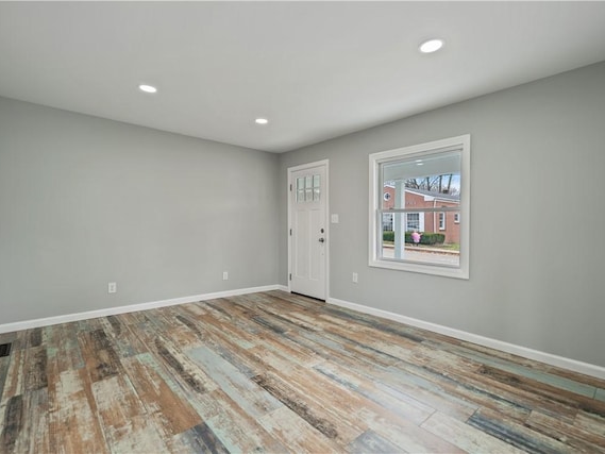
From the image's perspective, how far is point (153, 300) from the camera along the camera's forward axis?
4106 mm

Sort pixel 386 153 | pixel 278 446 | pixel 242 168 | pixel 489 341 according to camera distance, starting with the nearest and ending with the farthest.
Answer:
pixel 278 446, pixel 489 341, pixel 386 153, pixel 242 168

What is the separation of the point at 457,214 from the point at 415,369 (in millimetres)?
1678

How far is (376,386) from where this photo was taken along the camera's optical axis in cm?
220

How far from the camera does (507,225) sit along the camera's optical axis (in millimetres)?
2842

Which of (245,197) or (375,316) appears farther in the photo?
(245,197)

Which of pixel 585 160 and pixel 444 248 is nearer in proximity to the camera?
pixel 585 160

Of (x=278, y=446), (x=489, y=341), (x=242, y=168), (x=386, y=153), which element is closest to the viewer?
(x=278, y=446)

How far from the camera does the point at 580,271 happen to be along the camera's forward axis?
8.07 feet

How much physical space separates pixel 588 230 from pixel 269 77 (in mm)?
2901

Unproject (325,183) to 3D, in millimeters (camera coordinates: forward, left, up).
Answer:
(4603, -354, 667)

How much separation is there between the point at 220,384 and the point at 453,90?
325cm

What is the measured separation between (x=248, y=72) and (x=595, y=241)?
3118mm

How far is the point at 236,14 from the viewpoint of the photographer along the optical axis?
1848mm

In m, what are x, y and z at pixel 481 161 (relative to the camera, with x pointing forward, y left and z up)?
(3.00, -1.77, 0.65)

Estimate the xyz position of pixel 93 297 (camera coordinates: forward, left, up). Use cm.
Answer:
(366, 258, -86)

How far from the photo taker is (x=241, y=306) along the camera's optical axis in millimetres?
4247

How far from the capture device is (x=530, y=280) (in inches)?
106

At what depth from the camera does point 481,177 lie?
301cm

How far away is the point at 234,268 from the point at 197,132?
2.17m

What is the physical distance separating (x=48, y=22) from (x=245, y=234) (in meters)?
3.53

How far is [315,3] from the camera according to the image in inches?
69.2

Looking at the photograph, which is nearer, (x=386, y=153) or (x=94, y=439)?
(x=94, y=439)
